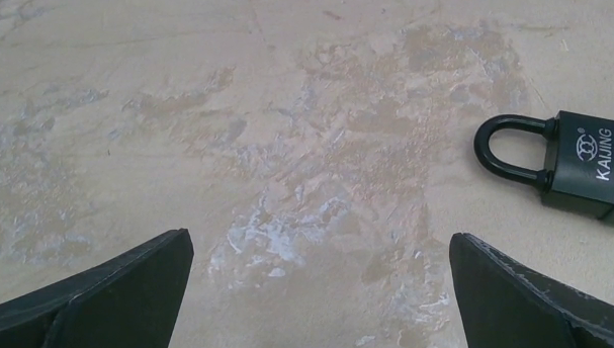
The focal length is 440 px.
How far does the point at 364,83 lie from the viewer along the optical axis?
27.4 centimetres

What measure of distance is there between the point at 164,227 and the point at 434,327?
14.9 centimetres

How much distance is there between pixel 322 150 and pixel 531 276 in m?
0.166

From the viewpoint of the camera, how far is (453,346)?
197 millimetres

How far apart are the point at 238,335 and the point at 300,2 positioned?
22.8cm

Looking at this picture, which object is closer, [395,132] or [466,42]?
[395,132]

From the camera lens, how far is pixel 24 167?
269mm

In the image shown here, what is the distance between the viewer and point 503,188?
0.231m

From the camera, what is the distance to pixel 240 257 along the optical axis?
0.229 metres

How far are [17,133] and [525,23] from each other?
0.338m

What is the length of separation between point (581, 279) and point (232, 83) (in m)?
0.229

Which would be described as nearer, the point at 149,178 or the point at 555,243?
the point at 555,243

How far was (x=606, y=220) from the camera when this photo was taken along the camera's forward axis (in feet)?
0.688

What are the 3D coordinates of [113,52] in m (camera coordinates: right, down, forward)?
(-0.132, -0.084, 0.307)

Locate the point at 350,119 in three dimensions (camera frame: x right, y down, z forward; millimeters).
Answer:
(27, -33, 262)

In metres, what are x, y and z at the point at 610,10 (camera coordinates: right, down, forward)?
(0.212, -0.115, 0.285)

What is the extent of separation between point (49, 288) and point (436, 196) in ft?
0.608

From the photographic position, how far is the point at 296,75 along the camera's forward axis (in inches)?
11.12

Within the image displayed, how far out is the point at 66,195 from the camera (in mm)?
257

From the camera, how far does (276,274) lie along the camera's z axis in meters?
0.223

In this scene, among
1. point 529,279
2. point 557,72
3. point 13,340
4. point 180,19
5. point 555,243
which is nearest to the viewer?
point 13,340

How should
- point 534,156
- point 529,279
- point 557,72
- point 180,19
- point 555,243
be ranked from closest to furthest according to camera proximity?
point 529,279, point 555,243, point 534,156, point 557,72, point 180,19

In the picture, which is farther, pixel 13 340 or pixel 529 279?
pixel 529 279
